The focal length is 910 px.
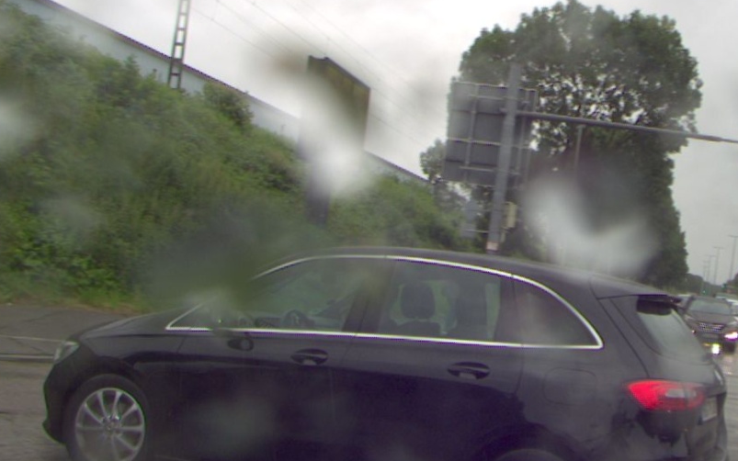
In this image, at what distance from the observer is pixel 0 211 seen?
17084mm

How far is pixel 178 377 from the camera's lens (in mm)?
5445

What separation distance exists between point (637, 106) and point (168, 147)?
2389 cm

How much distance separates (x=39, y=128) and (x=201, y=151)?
5.49 meters

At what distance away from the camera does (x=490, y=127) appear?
2225 cm

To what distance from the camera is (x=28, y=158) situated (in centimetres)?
1924

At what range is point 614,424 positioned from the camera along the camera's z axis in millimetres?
4089

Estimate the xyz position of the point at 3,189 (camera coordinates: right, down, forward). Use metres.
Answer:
(-6.78, -0.71, 18.07)

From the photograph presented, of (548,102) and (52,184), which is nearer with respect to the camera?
(52,184)

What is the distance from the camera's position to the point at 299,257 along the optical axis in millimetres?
21483

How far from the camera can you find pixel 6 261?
651 inches

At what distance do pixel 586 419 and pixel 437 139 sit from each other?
35.3 m

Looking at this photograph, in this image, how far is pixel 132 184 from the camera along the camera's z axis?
65.0 ft

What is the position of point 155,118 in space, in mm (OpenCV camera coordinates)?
(-5238, -2666, 23669)

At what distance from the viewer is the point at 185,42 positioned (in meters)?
32.1

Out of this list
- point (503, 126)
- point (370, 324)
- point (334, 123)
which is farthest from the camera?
point (334, 123)

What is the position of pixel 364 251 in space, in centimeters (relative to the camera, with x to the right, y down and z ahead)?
(-7, 57, 2572)

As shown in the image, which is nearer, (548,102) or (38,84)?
(38,84)

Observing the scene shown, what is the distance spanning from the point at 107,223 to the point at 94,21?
56885 mm

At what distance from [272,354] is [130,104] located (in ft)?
63.4

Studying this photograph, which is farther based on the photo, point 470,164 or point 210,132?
point 210,132

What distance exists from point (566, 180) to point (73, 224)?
102 feet

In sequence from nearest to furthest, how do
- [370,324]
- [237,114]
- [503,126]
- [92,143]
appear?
[370,324] → [92,143] → [503,126] → [237,114]
